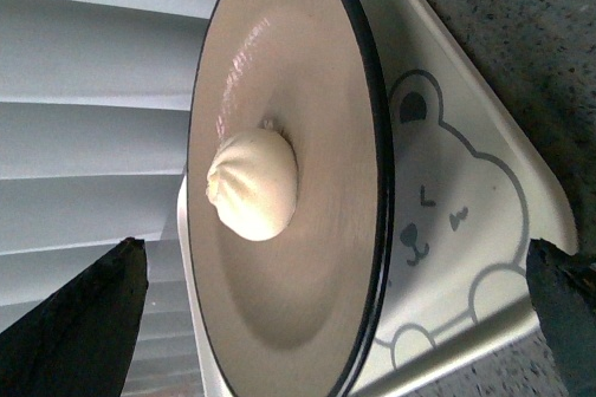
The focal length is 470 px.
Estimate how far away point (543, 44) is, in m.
0.142
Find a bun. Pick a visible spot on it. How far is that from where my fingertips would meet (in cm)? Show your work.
Where the fingertips would meet: at (323, 253), depth ≈ 10.0 cm
Bun: at (253, 184), depth ≈ 21.9 cm
Ahead = object depth - fingertip depth = 21.9 - 10.0 = 11.9 cm
Right of the fingertips ≈ -2.3 cm
Down from the fingertips ≈ -0.5 cm
Straight-line distance = √(ahead² + right² + down²) = √(11.9² + (-2.3)² + (-0.5)²) = 12.1 cm
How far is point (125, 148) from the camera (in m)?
0.512
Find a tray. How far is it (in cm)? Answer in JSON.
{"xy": [464, 248], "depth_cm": 16.5}
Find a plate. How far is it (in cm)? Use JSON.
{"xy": [310, 248], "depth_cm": 21.9}
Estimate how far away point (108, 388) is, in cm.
8.7
